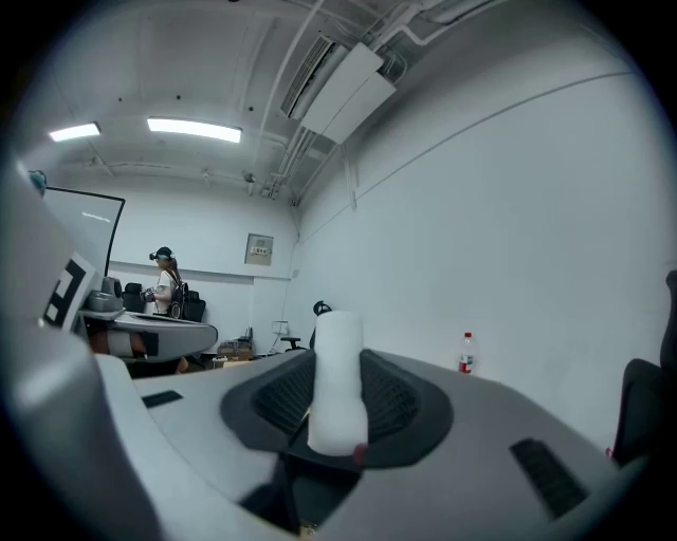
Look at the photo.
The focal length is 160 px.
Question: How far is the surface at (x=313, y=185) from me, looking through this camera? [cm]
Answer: About 259.3 cm

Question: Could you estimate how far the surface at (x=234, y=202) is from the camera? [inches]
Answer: About 98.6 in

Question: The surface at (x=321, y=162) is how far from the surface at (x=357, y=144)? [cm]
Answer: About 77.6 cm

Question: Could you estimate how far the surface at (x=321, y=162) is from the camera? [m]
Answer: About 2.281 m

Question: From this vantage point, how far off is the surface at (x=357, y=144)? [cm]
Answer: About 172.9 cm

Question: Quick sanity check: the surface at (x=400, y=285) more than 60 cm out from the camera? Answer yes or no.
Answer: Yes

